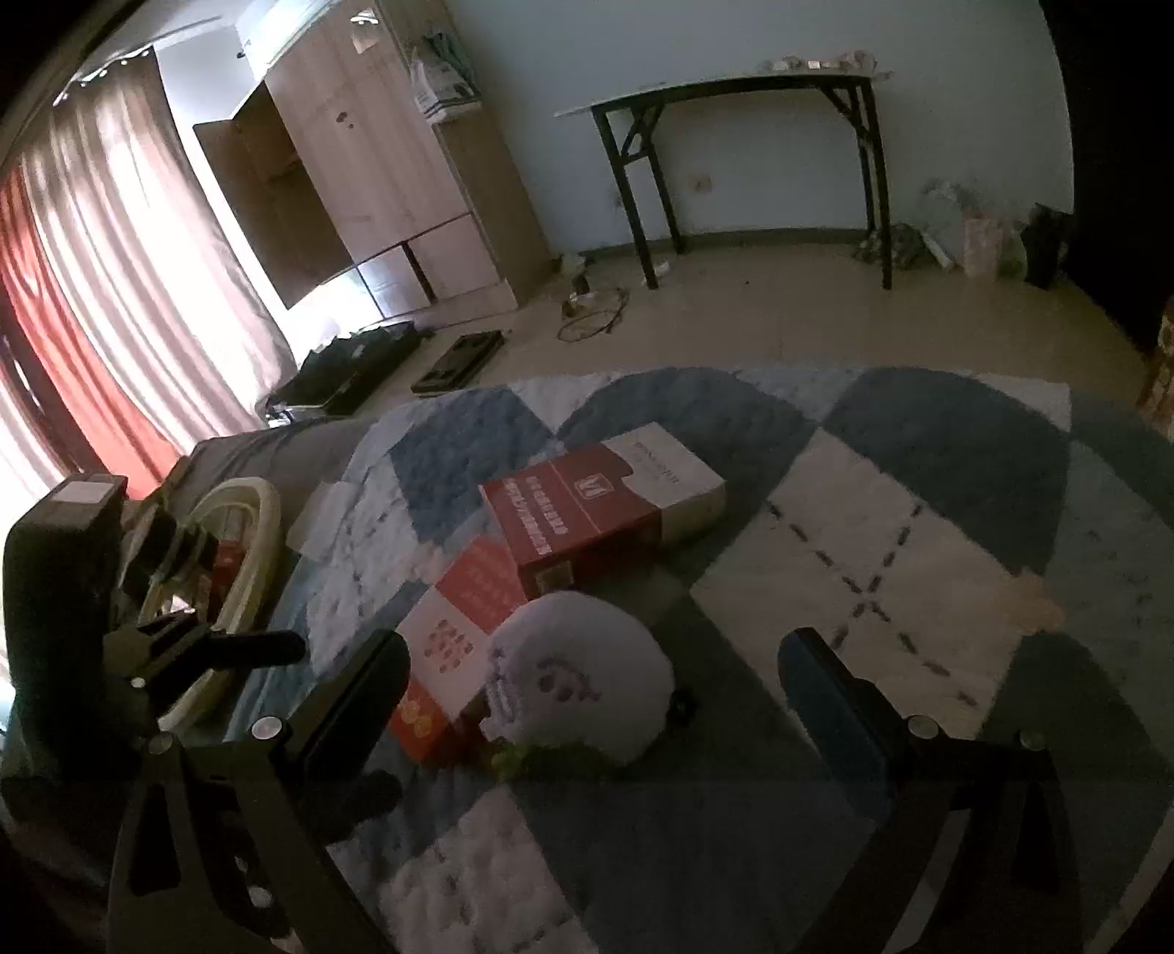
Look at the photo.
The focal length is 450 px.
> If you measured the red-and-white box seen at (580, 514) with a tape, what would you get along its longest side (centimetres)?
Roughly 10.1 centimeters
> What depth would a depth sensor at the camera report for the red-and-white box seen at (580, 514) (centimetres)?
Roughly 20.3 centimeters
